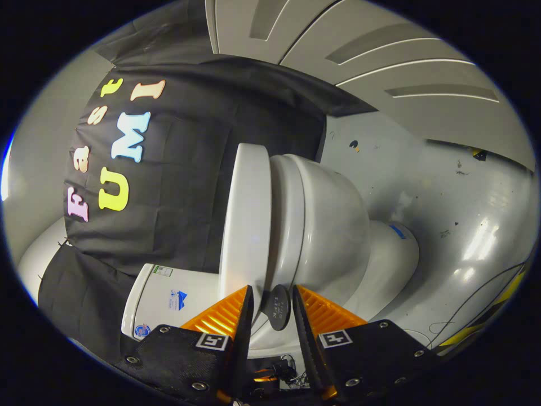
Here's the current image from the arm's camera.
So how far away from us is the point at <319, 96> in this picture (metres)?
Approximately 0.811 m.
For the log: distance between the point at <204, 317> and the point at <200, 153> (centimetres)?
Approximately 97.8 cm.
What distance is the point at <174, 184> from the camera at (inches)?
Approximately 37.1 in.
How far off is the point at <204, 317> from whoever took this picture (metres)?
Approximately 0.086 m.
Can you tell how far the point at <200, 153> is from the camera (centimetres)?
Approximately 91.8 cm.
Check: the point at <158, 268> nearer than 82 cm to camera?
Yep.
